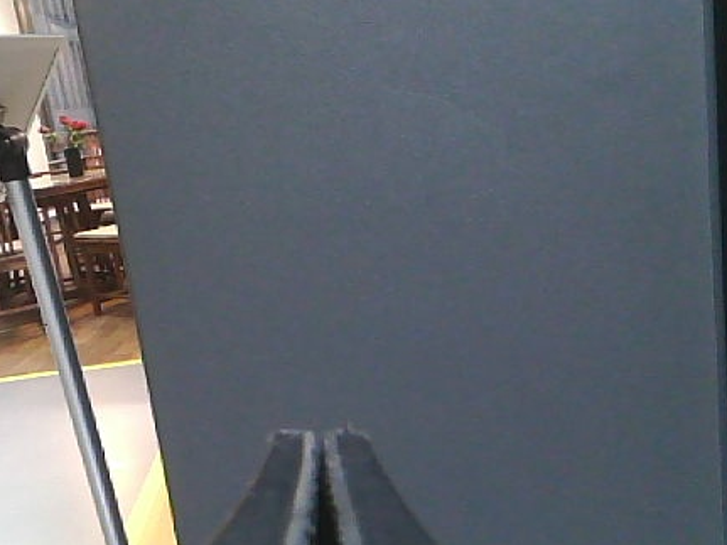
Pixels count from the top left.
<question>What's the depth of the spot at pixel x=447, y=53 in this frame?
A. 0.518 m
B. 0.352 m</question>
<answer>A</answer>
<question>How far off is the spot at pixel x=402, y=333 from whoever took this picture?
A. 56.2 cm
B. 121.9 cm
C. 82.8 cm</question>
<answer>A</answer>
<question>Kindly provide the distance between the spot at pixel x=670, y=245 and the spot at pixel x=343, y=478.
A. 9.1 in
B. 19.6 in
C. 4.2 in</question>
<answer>B</answer>
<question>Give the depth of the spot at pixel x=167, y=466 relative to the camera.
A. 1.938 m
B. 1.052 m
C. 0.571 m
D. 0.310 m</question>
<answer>C</answer>
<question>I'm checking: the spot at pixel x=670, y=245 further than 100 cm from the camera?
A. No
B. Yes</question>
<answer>A</answer>
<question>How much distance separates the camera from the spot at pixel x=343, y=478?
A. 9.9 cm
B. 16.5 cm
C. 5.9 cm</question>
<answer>A</answer>
